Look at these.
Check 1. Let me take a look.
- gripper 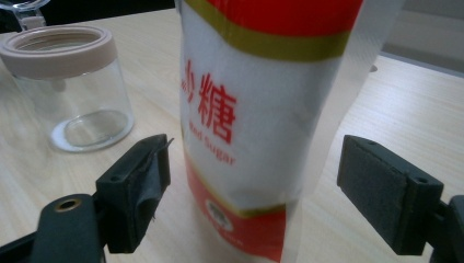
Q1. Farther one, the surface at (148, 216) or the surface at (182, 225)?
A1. the surface at (182, 225)

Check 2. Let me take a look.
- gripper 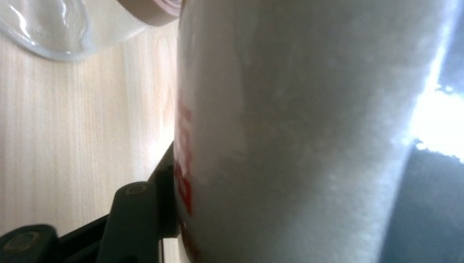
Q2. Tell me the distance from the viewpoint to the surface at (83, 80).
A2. 17.7 centimeters

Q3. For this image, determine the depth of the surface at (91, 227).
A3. 7.2 centimeters

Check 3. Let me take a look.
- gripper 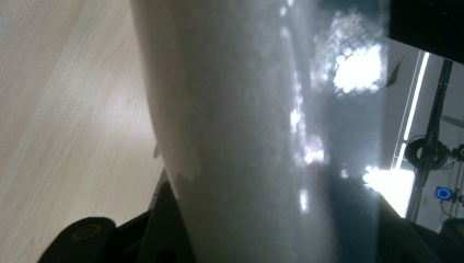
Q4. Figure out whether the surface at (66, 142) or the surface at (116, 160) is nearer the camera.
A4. the surface at (66, 142)

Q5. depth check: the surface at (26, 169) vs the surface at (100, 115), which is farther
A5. the surface at (100, 115)

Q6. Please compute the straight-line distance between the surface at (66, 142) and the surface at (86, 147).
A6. 3.8 centimeters

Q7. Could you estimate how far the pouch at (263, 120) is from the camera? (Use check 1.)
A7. 8.5 centimeters

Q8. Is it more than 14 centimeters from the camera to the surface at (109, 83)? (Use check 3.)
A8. yep

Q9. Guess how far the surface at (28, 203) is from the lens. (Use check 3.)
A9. 22.4 centimeters

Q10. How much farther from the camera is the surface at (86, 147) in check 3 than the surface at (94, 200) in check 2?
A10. 12.2 centimeters

